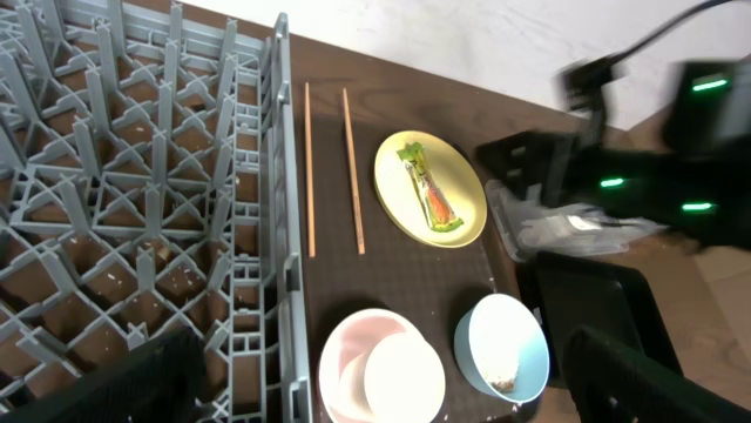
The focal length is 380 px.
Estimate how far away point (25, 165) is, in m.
0.32
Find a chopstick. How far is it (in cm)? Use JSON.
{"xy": [347, 122], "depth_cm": 51.6}
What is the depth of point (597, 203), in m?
0.33
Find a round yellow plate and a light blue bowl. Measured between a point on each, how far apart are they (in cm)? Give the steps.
Round yellow plate: at (454, 176), depth ≈ 58.2 cm
Light blue bowl: at (501, 319), depth ≈ 47.8 cm
Offset in the image plane ≈ 19.2 cm
Depth offset = 58.2 - 47.8 = 10.4 cm
Distance = √(offset in the image plane² + depth offset²) = √(19.2² + 10.4²) = 21.8 cm
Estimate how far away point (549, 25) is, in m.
0.64
